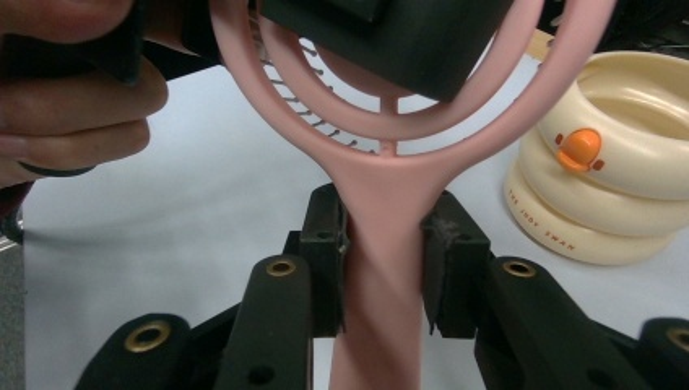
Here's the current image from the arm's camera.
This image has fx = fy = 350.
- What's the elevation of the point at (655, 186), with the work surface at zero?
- It's 0.079 m up.
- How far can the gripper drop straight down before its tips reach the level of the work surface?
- The drop is 0.119 m.
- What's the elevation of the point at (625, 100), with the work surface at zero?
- It's 0.067 m up.
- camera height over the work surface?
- The camera is at 0.209 m.
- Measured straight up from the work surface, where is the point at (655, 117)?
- Its height is 0.063 m.
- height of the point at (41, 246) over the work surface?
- It's 0.000 m up.
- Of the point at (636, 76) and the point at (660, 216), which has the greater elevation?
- It's the point at (636, 76).
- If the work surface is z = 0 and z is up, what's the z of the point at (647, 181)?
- It's 0.082 m up.
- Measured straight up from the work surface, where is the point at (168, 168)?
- Its height is 0.000 m.
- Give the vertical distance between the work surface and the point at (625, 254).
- Its height is 0.021 m.
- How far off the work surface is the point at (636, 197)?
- It's 0.066 m up.
